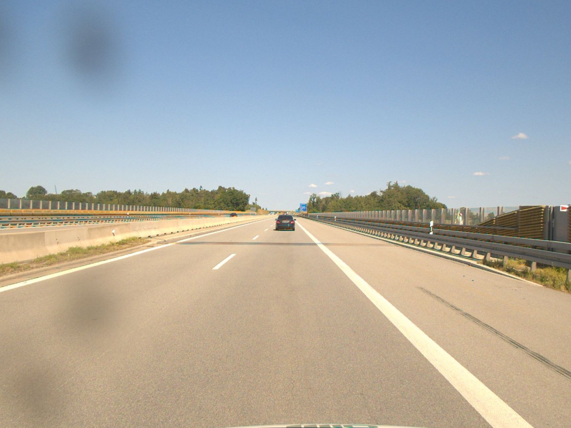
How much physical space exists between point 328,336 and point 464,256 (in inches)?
539

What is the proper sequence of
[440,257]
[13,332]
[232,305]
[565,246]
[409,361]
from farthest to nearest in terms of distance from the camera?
[440,257]
[565,246]
[232,305]
[13,332]
[409,361]

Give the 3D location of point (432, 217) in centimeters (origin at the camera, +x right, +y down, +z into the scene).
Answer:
(798, 18, 3100)

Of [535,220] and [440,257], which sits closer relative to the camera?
[535,220]

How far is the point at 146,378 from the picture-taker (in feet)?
17.8

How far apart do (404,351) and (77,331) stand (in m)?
4.14

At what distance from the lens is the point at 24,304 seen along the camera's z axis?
9784 mm

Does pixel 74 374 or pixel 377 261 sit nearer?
pixel 74 374

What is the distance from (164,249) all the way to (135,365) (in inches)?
745

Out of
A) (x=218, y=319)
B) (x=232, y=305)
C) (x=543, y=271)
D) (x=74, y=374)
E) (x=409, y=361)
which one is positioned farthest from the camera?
(x=543, y=271)

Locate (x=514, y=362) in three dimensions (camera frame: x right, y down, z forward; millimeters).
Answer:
(2405, 1491, 5993)

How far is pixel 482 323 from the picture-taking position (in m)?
8.11

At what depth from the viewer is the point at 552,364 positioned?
5.93 metres

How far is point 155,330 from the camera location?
24.9ft

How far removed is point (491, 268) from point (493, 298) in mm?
5874

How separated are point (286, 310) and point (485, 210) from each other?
1600 centimetres

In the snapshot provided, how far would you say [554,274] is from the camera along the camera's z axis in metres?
14.2

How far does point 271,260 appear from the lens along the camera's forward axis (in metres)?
19.1

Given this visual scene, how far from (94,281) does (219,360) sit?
7.82 metres

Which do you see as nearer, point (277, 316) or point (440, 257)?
point (277, 316)

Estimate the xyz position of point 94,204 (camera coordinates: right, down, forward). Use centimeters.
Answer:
(-2207, -103, 6721)

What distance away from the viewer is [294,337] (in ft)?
23.7

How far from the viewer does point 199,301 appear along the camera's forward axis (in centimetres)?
1008
